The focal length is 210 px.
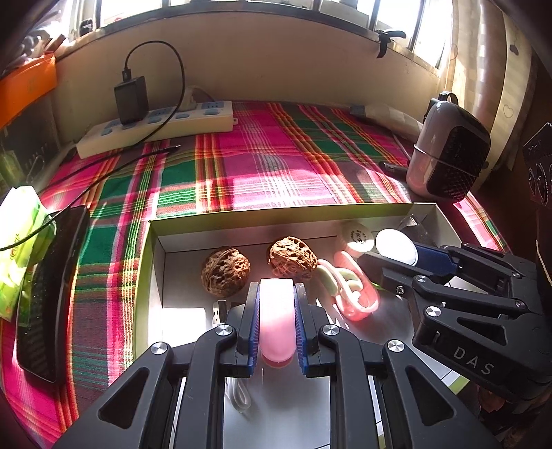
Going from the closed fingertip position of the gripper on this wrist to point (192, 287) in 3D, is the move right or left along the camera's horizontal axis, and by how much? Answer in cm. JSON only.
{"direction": "left", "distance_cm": 5.3}

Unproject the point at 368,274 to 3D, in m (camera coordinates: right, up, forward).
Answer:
(0.060, -0.025, 0.126)

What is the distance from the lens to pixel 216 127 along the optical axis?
0.253m

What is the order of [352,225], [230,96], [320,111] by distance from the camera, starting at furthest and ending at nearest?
[320,111] > [230,96] > [352,225]

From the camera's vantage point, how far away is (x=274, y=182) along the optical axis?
200 mm

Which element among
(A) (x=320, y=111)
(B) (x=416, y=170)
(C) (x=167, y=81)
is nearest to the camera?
(B) (x=416, y=170)

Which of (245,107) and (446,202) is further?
(245,107)

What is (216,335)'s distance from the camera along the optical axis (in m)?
0.074

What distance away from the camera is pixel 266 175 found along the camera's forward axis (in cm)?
20.6

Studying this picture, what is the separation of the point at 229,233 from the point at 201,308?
51 millimetres

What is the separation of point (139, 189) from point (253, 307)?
0.553 ft

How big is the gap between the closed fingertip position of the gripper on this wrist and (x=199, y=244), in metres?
0.058

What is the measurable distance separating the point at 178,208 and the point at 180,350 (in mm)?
127

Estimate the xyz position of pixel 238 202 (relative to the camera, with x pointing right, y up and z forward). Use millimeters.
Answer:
(-32, 27, 177)

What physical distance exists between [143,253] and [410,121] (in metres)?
0.478

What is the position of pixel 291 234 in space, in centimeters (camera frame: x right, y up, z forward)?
(1.1, 0.0, 14.8)

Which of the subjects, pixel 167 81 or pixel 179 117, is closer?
pixel 179 117

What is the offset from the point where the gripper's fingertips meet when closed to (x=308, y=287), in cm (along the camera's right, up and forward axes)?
(2.2, 0.0, 0.5)

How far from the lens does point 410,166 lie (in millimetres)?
216

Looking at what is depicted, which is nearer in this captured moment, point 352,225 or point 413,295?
point 413,295

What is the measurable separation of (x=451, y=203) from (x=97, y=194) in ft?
1.530

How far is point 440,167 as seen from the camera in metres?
0.182

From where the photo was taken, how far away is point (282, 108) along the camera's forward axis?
350 mm

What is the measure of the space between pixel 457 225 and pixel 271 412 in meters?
0.302

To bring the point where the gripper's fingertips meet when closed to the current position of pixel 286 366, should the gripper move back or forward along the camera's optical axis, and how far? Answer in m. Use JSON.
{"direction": "back", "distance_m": 0.027}

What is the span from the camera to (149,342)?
8.4 centimetres

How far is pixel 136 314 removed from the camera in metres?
0.078
